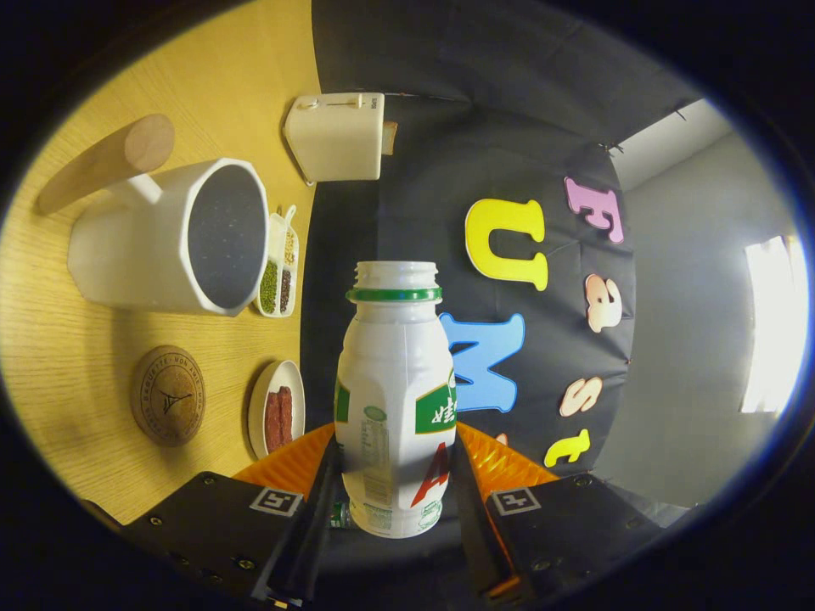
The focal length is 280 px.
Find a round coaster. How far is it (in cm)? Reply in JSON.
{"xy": [168, 380], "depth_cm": 13.6}
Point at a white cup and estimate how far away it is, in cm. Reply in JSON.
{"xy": [168, 243], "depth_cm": 5.4}
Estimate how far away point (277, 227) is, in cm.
36.0
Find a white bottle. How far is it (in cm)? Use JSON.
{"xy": [395, 400], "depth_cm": 9.6}
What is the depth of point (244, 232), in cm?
11.7
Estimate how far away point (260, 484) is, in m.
0.074
